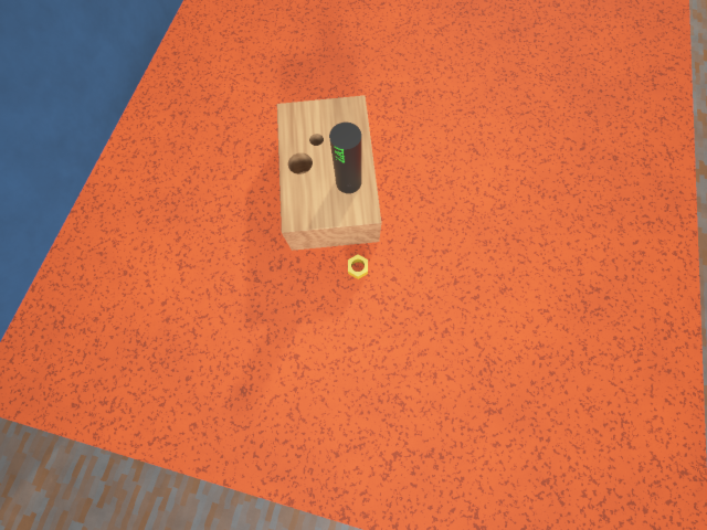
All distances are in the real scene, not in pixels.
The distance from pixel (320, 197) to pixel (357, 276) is 2.7 inches.
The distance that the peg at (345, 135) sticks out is 2.1 inches.
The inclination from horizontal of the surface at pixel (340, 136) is 0 deg.
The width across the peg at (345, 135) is 0.8 inches.
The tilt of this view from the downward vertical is 17 deg.
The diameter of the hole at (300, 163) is 0.8 inches.
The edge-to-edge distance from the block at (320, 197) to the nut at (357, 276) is 0.5 inches.
